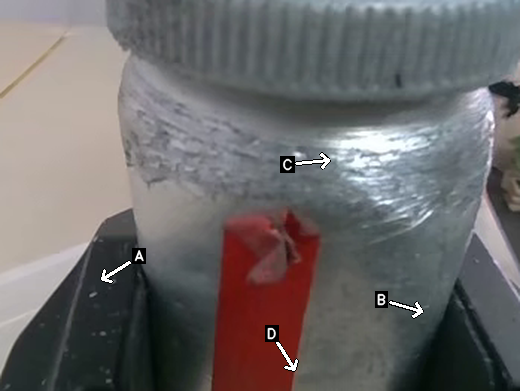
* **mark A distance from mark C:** 1.3in
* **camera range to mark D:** 2.6in
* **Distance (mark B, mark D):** 0.6in
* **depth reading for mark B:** 2.7in
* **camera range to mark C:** 2.2in
